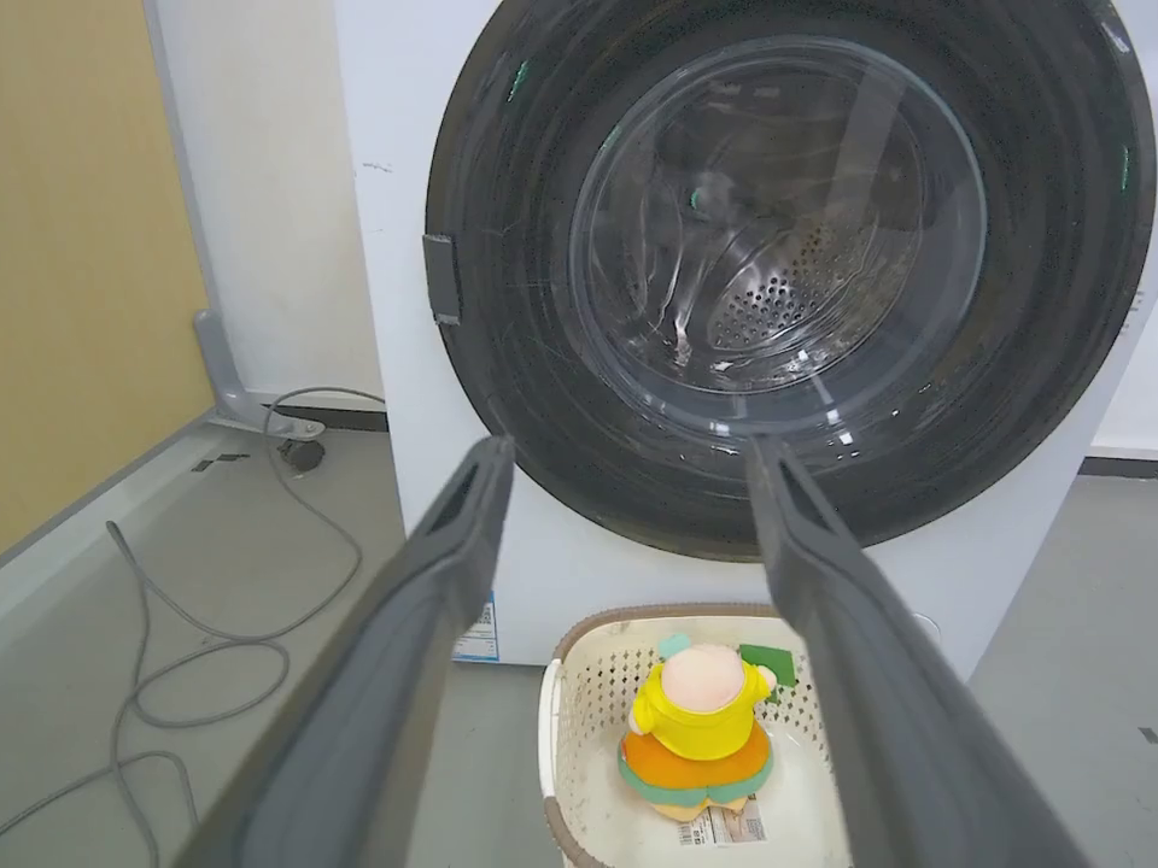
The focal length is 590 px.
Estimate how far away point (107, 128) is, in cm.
75.3
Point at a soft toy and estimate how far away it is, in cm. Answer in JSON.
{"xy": [701, 725], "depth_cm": 51.1}
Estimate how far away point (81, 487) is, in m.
0.778
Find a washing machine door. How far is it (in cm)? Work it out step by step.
Location: (1057, 363)
Endpoints: (430, 280), (1138, 280)
Span in pixels = 1138 - 430 = 708 px
Physical span ≈ 48.0 cm
Distance from the camera = focal length · physical span / span in pixels = 590 · 48.0 / 708 = 40.0 cm
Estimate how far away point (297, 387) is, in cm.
109.6
